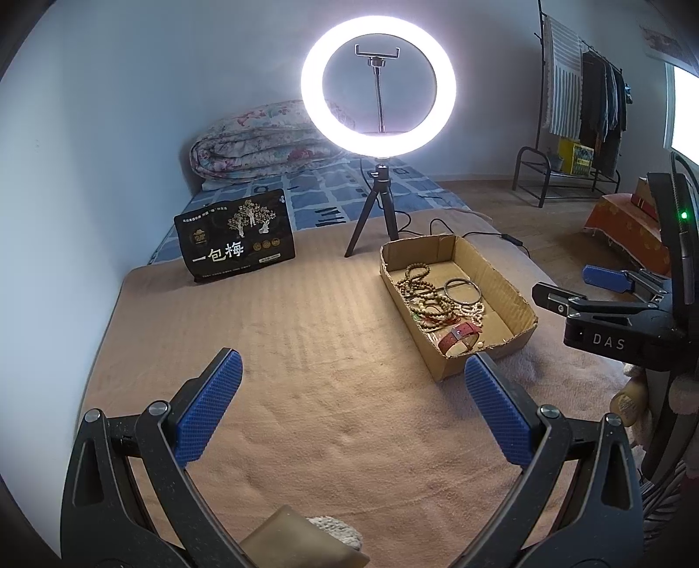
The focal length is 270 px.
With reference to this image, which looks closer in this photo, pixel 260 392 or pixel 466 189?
pixel 260 392

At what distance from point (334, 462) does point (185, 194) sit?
1.145m

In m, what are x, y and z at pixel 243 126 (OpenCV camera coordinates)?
(-0.443, -0.615, 0.921)

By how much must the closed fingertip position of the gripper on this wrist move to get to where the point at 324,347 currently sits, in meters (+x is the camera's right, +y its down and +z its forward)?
(-0.038, 0.069, 0.251)

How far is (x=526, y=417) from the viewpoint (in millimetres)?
63

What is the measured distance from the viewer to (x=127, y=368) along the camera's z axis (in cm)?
33.2

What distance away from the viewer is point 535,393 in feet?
0.928

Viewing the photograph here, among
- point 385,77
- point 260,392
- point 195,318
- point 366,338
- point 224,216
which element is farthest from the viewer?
point 385,77

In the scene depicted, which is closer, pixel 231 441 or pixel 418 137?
pixel 231 441

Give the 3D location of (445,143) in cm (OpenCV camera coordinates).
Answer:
(68.5, -95.3, 169.3)

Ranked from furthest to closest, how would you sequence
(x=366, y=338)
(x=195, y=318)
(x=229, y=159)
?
(x=229, y=159) > (x=195, y=318) > (x=366, y=338)

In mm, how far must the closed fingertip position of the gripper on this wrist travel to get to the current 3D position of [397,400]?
223

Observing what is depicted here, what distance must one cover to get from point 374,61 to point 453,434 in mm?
532

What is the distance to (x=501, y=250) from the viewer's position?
1.839 feet

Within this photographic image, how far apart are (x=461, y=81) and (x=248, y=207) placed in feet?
5.951

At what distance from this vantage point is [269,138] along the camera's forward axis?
39.45 inches

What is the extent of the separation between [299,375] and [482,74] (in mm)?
2158

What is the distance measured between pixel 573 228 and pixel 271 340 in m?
1.844

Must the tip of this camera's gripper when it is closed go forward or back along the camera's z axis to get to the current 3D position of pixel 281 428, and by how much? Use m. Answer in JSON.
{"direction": "forward", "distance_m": 0.153}

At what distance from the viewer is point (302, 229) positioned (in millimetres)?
694

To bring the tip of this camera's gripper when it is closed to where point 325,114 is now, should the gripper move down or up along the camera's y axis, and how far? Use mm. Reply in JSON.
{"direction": "up", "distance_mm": 293}

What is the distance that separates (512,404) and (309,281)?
0.454 metres

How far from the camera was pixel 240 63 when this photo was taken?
3.510ft

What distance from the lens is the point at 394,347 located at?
37.5 centimetres

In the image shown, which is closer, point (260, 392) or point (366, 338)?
point (260, 392)

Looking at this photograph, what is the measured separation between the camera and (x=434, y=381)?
32.5cm

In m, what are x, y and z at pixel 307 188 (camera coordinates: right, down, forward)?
(-0.157, -0.319, 0.940)
